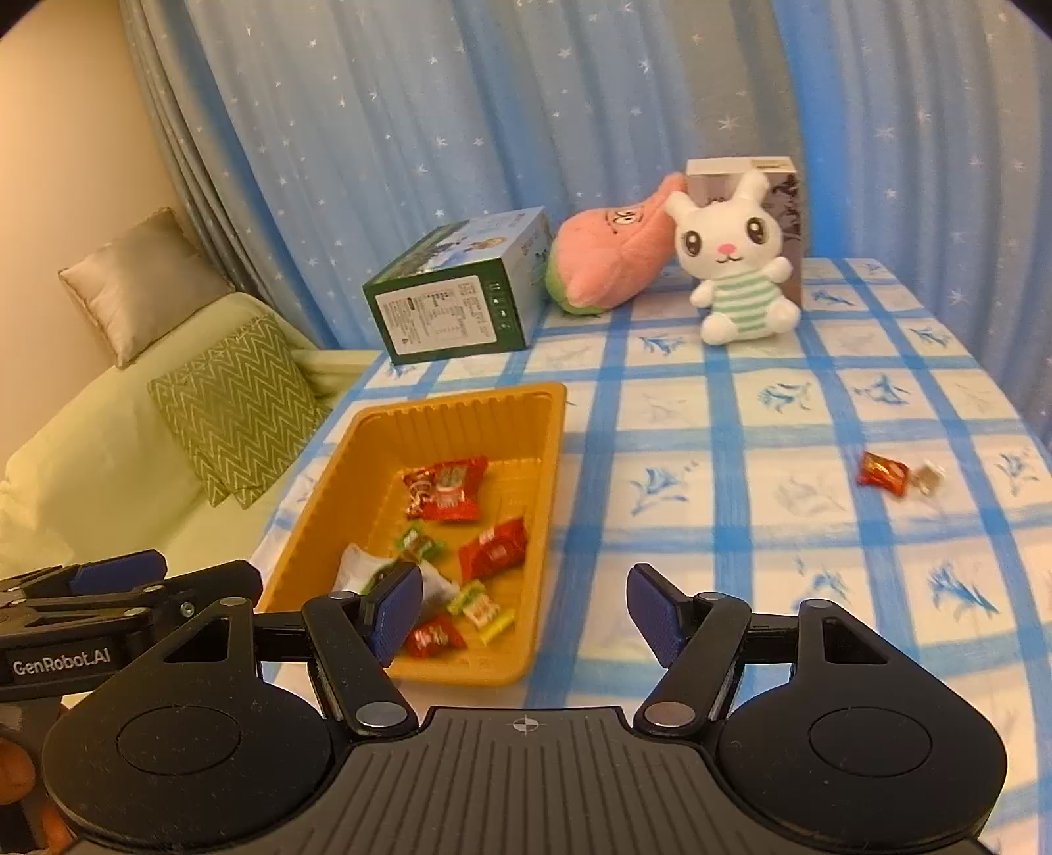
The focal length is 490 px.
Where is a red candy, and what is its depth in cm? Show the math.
Position in the image: (498, 547)
Endpoints: (484, 531), (500, 571)
Span in pixels = sqrt((500 - 484)^2 + (571 - 531)^2) = 43 px
Physical span: about 3.3 cm
Distance from the camera = focal length * physical span / span in pixels = 490 * 3.3 / 43 = 37.6 cm
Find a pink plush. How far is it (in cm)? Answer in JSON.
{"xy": [608, 253], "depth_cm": 57.3}
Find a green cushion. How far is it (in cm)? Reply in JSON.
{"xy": [246, 408], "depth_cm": 111.6}
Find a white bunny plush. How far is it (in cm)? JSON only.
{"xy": [728, 244], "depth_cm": 45.5}
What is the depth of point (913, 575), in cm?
26.3
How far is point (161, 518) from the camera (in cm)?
107.9
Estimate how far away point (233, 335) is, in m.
1.146
